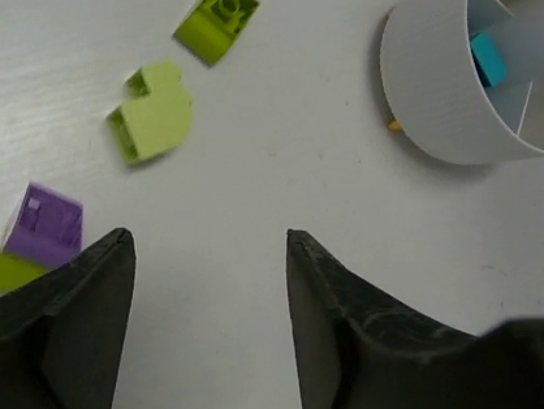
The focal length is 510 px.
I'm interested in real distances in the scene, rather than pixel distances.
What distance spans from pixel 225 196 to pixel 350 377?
26.0 centimetres

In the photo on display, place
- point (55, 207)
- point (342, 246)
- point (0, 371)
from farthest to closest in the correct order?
point (342, 246), point (55, 207), point (0, 371)

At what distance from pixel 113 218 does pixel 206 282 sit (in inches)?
2.76

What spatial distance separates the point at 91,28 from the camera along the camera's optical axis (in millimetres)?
287

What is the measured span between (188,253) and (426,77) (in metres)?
0.193

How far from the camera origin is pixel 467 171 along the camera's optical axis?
446 millimetres

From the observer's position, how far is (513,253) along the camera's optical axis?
0.470 meters

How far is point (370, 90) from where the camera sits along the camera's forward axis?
15.57 inches

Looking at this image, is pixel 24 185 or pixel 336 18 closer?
pixel 24 185

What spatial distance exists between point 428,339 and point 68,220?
0.702ft

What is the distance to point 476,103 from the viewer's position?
1.052 feet

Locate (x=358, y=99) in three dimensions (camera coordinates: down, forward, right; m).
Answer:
(-0.079, 0.389, 0.065)

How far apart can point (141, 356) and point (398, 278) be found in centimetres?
20.3

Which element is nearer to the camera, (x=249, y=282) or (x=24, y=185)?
(x=24, y=185)

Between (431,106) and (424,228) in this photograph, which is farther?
(424,228)

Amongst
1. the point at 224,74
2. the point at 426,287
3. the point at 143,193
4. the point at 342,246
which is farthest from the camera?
the point at 426,287

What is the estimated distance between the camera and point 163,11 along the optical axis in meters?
0.311

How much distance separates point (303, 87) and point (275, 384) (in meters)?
0.202

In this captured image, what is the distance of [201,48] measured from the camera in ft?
1.027

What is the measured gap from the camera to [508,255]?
1.532 ft

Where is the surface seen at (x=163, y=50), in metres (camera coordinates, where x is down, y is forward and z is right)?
(-0.096, 0.310, -0.068)

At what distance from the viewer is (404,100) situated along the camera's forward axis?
1.204ft

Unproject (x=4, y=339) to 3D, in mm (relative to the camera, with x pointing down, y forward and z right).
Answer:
(18, 67, -37)
